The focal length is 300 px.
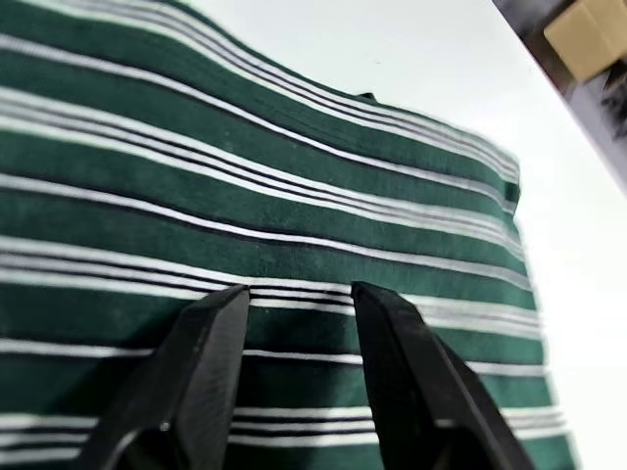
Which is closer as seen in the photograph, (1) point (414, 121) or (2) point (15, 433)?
(2) point (15, 433)

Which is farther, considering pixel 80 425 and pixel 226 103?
pixel 226 103

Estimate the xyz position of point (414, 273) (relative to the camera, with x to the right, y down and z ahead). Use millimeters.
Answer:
(47, 7, 133)

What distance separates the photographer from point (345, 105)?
137mm

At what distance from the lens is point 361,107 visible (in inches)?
5.54

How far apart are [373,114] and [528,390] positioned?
0.493 ft

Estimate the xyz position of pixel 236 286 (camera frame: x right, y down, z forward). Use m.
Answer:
(-0.023, 0.009, 0.095)

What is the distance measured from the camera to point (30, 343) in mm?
76

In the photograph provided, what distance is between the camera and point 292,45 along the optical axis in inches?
5.19

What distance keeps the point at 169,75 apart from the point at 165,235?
2.28 inches

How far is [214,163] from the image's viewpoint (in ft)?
0.346

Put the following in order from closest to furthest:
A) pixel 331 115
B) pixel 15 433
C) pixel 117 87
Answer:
1. pixel 15 433
2. pixel 117 87
3. pixel 331 115

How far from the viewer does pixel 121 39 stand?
0.099m

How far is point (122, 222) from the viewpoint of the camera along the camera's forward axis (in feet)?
0.291

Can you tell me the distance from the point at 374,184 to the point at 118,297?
108 millimetres

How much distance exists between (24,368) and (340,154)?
0.417 feet

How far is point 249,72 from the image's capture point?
120mm

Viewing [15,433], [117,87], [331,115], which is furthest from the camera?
[331,115]

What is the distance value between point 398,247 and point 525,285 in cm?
8.2

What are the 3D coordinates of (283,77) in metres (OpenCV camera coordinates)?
(-0.011, -0.076, 0.126)

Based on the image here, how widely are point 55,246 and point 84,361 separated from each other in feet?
0.106

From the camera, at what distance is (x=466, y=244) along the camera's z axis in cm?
14.7

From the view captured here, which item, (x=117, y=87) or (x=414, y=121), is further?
(x=414, y=121)
